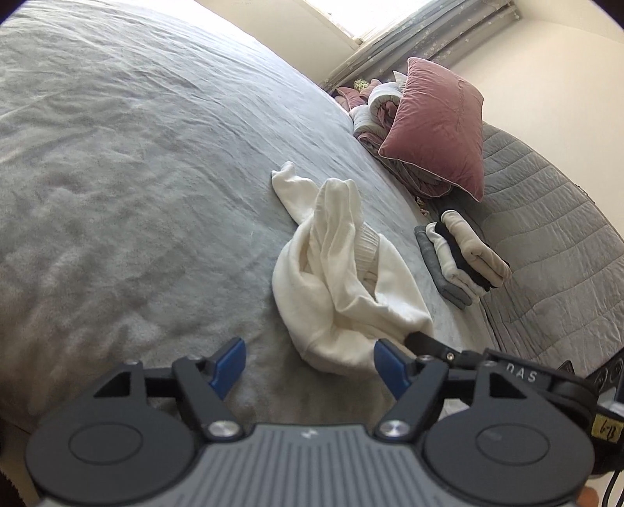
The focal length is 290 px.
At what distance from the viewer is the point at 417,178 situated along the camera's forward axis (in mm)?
1136

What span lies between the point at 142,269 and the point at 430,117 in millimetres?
1055

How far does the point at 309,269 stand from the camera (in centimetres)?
19.1

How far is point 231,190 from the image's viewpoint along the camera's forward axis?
24.5 centimetres

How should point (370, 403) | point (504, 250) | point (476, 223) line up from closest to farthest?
point (370, 403) → point (504, 250) → point (476, 223)

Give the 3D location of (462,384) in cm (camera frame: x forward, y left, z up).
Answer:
(8.4, -5.2, -3.7)

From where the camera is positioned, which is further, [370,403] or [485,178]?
[485,178]

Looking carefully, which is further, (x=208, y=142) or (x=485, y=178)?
(x=485, y=178)

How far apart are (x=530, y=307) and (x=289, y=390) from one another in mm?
883

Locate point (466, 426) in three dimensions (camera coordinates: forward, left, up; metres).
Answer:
(0.056, -0.038, -0.036)

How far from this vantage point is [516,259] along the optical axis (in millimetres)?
815

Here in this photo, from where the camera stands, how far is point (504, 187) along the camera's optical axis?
3.392 feet

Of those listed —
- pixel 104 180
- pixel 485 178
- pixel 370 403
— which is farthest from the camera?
pixel 485 178

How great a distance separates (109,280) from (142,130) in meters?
0.154

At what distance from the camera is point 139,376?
0.078 metres

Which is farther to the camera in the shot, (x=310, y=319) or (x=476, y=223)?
(x=476, y=223)

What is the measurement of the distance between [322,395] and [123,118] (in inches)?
10.77

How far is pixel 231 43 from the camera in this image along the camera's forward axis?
0.701 metres

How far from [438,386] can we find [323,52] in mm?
2723

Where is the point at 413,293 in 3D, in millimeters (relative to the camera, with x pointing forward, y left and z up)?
(213, -79, -14)

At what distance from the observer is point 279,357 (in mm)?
178

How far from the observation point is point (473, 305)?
0.775 meters

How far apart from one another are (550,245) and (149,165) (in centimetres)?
113.6
